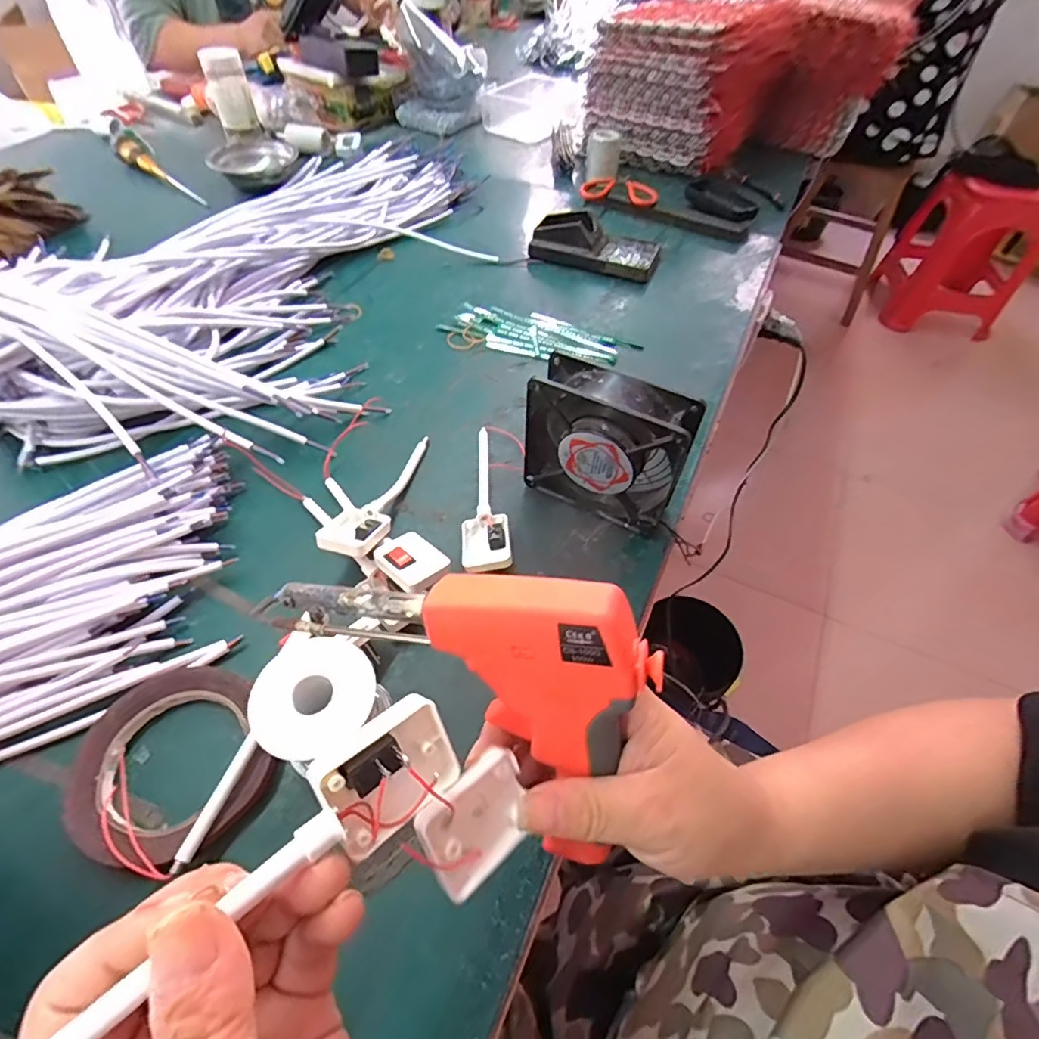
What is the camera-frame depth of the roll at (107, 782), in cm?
32.0
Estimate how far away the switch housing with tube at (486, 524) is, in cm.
45.0
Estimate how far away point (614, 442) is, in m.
0.399
